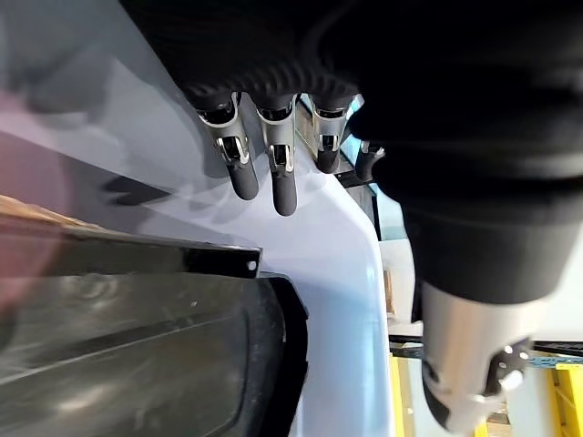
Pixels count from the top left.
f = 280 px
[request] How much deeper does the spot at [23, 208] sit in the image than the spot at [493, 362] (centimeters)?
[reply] around 4.7 centimeters
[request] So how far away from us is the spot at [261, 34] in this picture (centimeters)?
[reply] around 6.1 centimeters
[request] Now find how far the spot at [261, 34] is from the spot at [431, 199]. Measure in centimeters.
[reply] around 5.6 centimeters
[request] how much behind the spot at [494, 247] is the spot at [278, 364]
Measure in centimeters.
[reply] around 8.8 centimeters
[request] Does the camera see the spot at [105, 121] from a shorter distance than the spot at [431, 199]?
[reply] no
